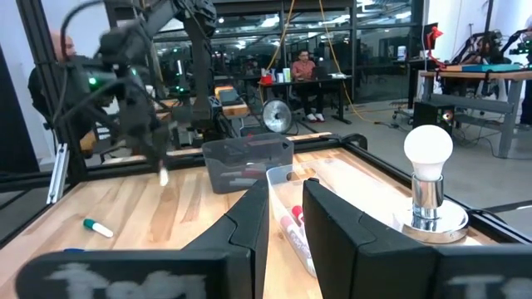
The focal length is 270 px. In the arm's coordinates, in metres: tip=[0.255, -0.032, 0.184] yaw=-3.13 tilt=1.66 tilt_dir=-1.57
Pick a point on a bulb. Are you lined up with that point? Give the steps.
Bulb: pixel (427, 141)
Spot straight below the gripper: below the picture
Error right in the picture ≈ 0.200 m
Error up in the picture ≈ 0.248 m
Picture right, in the arm's axes = (cos(yaw), sin(yaw)) = (cos(-3.13), sin(-3.13)) = (-1.000, -0.012)
Picture up, in the arm's axes = (-sin(yaw), cos(yaw)) = (0.012, -1.000)
Move = error right × picture right + error up × picture up = 0.200 × (-1.000, -0.012) + 0.248 × (0.012, -1.000) = (-0.197, -0.250) m
Target = tip + move = (0.255, -0.032) + (-0.197, -0.250) = (0.058, -0.282) m
Distance to move = √((-0.197)² + (-0.250)²) = 0.318 m
Lined up (within 0.02 m)? 0.318 ≥ 0.02, so no
